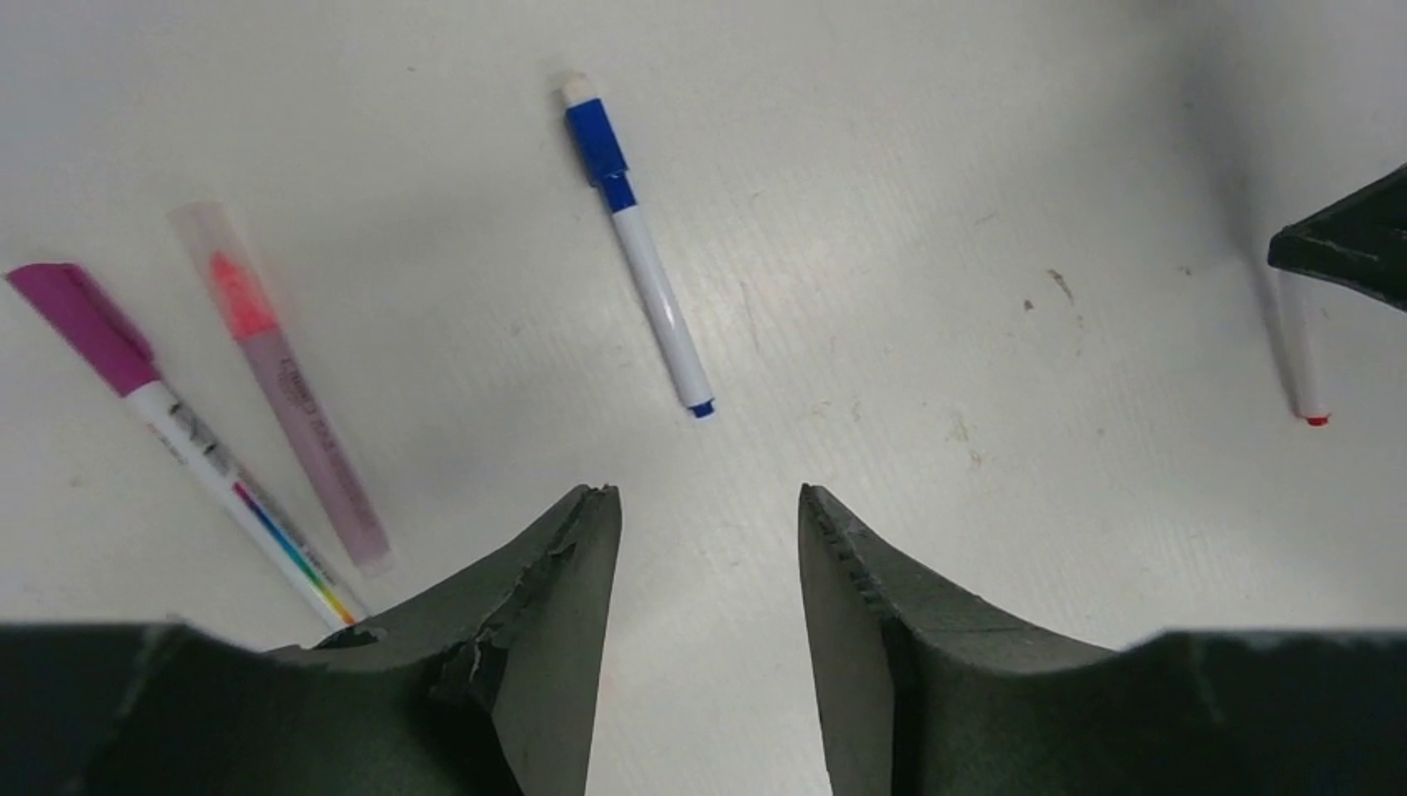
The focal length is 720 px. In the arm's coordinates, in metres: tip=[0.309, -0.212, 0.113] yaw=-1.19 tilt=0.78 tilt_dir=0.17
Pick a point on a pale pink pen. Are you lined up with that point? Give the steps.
Pale pink pen: pixel (203, 224)
Going straight down, the gripper lands at: (655, 425)
Gap right in the picture ~ -0.129 m
Gap up in the picture ~ 0.062 m
Picture right, in the arm's axes = (cos(yaw), sin(yaw)) = (cos(-1.19), sin(-1.19)) = (0.372, -0.928)
Picture up, in the arm's axes = (-sin(yaw), cos(yaw)) = (0.928, 0.372)
Move = gap right * picture right + gap up * picture up = -0.129 * (0.372, -0.928) + 0.062 * (0.928, 0.372) = (0.010, 0.143) m
New position = tip + move = (0.309, -0.212) + (0.010, 0.143) = (0.319, -0.069) m
Length of the move = sqrt(0.010**2 + 0.143**2) = 0.143 m
Lined up (within 0.02 m)? 0.143 >= 0.02, so no
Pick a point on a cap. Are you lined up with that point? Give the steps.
Cap: pixel (55, 286)
Going straight down, the gripper lands at: (655, 425)
Gap right in the picture ~ -0.165 m
Gap up in the picture ~ 0.046 m
Picture right, in the arm's axes = (cos(yaw), sin(yaw)) = (cos(-1.19), sin(-1.19)) = (0.372, -0.928)
Picture up, in the arm's axes = (-sin(yaw), cos(yaw)) = (0.928, 0.372)
Move = gap right * picture right + gap up * picture up = -0.165 * (0.372, -0.928) + 0.046 * (0.928, 0.372) = (-0.019, 0.170) m
New position = tip + move = (0.309, -0.212) + (-0.019, 0.170) = (0.290, -0.042) m
Length of the move = sqrt((-0.019)**2 + 0.170**2) = 0.171 m
Lined up (within 0.02 m)? 0.171 >= 0.02, so no
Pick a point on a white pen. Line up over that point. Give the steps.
White pen: pixel (588, 123)
Going straight down, the gripper lands at: (655, 425)
Gap right in the picture ~ -0.021 m
Gap up in the picture ~ 0.093 m
Picture right, in the arm's axes = (cos(yaw), sin(yaw)) = (cos(-1.19), sin(-1.19)) = (0.372, -0.928)
Picture up, in the arm's axes = (-sin(yaw), cos(yaw)) = (0.928, 0.372)
Move = gap right * picture right + gap up * picture up = -0.021 * (0.372, -0.928) + 0.093 * (0.928, 0.372) = (0.078, 0.054) m
New position = tip + move = (0.309, -0.212) + (0.078, 0.054) = (0.387, -0.158) m
Length of the move = sqrt(0.078**2 + 0.054**2) = 0.095 m
Lined up before the move (within 0.02 m)? 0.095 >= 0.02, so no
